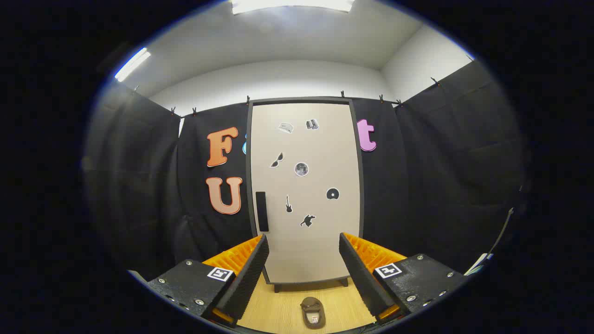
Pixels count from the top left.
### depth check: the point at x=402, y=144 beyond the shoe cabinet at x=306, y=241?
Yes

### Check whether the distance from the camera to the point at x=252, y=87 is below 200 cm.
Yes

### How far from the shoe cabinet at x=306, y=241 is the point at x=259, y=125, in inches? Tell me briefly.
As the crow flies, the point at x=259, y=125 to the shoe cabinet at x=306, y=241 is 17.6 in.

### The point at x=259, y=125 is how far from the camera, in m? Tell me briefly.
Relative to the camera, the point at x=259, y=125 sits at a depth of 0.455 m.

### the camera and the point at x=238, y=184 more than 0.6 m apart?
Yes

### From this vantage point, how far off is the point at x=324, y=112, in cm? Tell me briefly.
The point at x=324, y=112 sits 47.0 cm from the camera.

